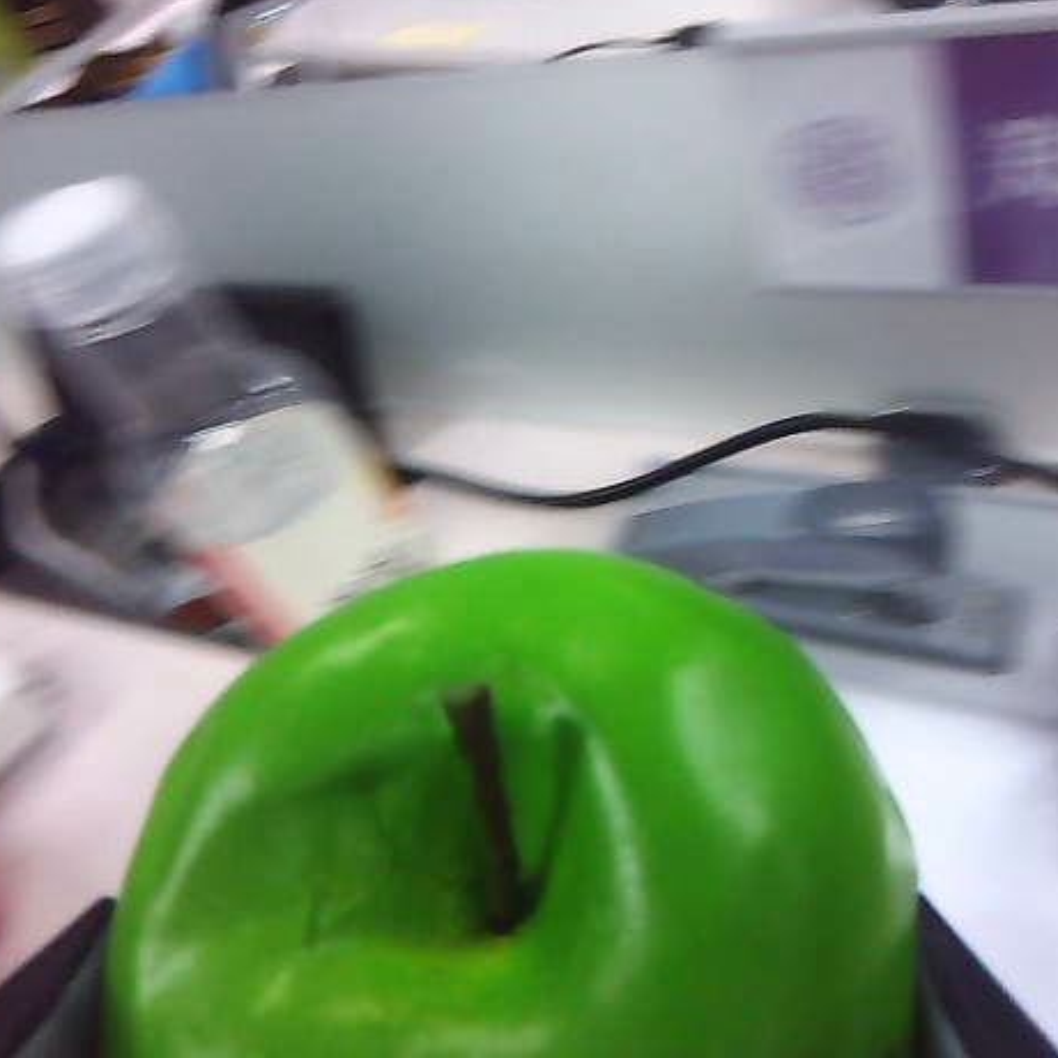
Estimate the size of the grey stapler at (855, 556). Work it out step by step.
Actual size ≈ 12.4 cm
Edge pixels: (645, 512), (1015, 590)
Size in pixels = √((1015 - 645)² + (590 - 512)²) = 378 px
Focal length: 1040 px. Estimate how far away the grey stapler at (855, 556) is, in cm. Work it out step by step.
Depth = focal length × actual size / size in pixels = 1040 × 12.4 / 378 = 34.1 cm
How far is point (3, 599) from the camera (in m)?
0.499
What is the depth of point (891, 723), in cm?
32.8
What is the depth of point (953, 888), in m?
0.289
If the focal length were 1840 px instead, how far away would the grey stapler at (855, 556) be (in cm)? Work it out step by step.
Depth = focal length × actual size / size in pixels = 1840 × 12.4 / 378 = 60.4 cm
